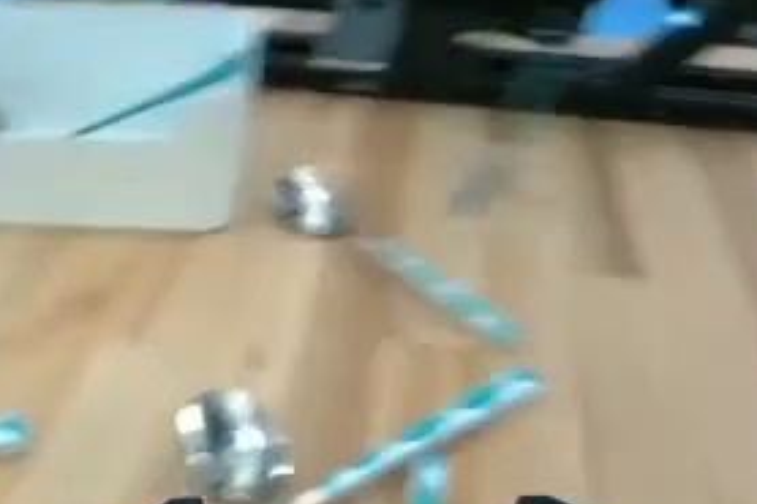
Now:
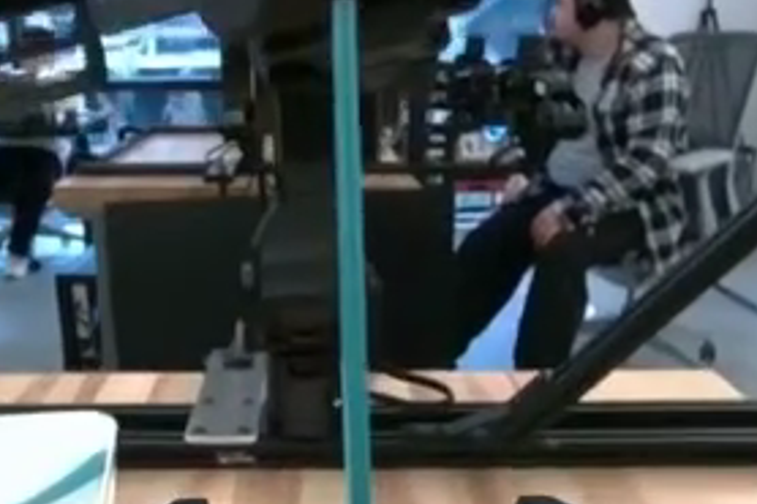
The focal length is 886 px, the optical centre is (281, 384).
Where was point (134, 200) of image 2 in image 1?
out of view
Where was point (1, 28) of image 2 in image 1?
out of view
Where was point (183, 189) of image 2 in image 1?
out of view
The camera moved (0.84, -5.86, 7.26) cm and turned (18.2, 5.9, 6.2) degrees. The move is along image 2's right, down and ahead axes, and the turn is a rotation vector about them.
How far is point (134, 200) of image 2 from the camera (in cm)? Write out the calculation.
In image 1: out of view, so can't triangulate
Depth ~ 176.3 cm
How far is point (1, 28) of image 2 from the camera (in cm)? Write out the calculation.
In image 1: out of view, so can't triangulate
Depth ~ 18.2 cm
